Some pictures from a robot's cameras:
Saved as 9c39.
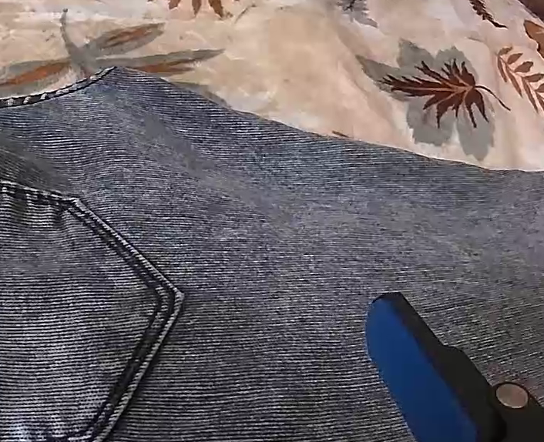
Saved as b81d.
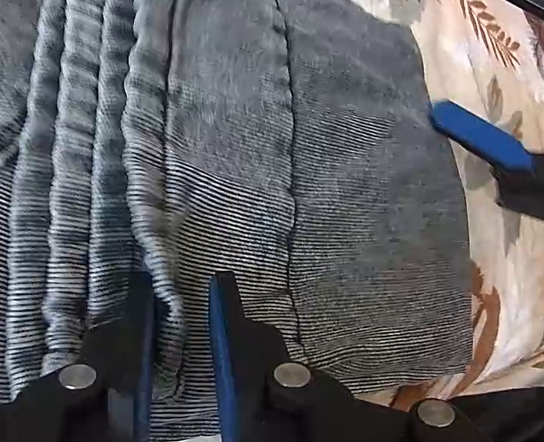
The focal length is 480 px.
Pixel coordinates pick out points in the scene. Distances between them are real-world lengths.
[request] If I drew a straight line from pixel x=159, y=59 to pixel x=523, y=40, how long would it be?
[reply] 54.9 centimetres
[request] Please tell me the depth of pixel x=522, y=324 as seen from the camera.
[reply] 30.6 centimetres
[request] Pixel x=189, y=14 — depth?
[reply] 14.7 centimetres
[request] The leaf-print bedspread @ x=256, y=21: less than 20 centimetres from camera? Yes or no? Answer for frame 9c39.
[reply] no
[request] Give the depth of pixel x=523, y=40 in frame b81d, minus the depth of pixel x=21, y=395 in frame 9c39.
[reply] 39.5 centimetres
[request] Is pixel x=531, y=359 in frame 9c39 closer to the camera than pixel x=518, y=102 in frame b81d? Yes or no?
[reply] yes
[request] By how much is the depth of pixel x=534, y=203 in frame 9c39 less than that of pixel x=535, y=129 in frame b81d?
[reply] 14.9 centimetres
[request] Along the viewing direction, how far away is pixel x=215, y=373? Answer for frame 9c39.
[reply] 14.3 centimetres
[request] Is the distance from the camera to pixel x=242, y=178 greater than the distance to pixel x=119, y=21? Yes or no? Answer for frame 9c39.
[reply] no
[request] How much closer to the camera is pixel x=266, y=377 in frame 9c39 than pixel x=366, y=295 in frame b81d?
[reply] 2.5 centimetres
